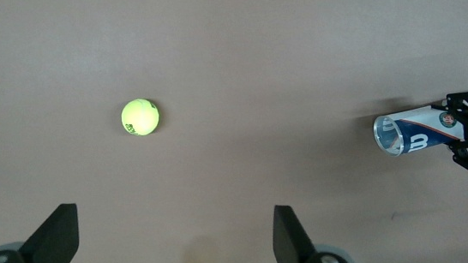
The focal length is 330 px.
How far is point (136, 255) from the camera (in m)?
0.676
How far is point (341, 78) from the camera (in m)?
0.643
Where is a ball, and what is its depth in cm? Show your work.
Position in the image: (139, 116)
Endpoints: (122, 116), (159, 116)
Size in pixels = 159 - 122 = 37 px
Real size ≈ 6.7 cm
Distance = focal length · real size / size in pixels = 330 · 6.7 / 37 = 59.8 cm
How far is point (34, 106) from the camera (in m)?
0.649
